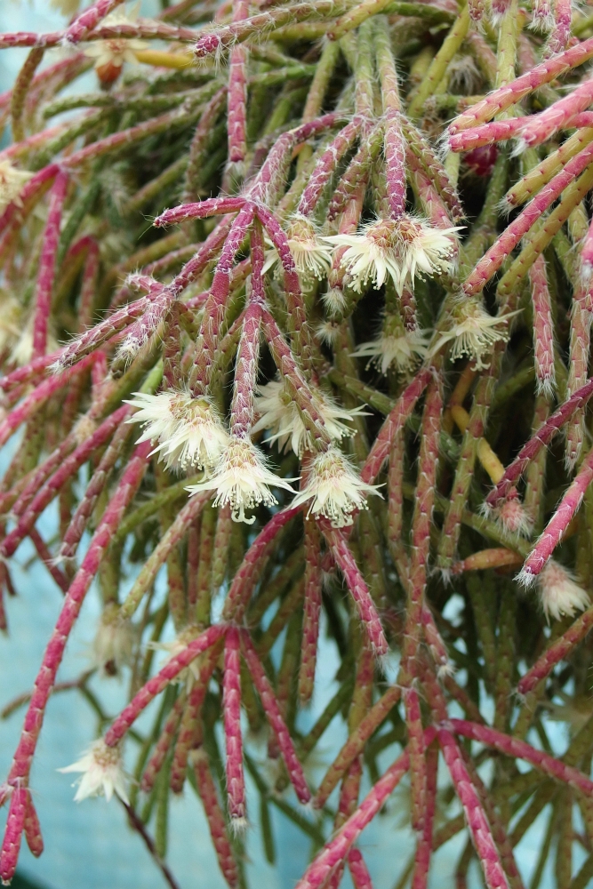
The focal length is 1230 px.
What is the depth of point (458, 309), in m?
0.334
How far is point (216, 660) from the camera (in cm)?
36.5
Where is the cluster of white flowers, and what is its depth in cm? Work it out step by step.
Pixel: (396, 251)
Opposite edges: (340, 260), (454, 245)
Size in pixels = √((454 − 340)² + (260 − 245)²) = 115 px
Real size ≈ 2.8 cm
Depth = focal length × real size / size in pixels = 1230 × 2.8 / 115 = 29.9 cm
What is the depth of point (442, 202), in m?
0.324
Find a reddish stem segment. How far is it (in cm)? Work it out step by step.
Pixel: (233, 724)
Opposite edges: (229, 627), (236, 820)
Size in pixels = √((236 − 229)² + (820 − 627)²) = 193 px
Real size ≈ 5.3 cm
Depth = focal length × real size / size in pixels = 1230 × 5.3 / 193 = 33.8 cm
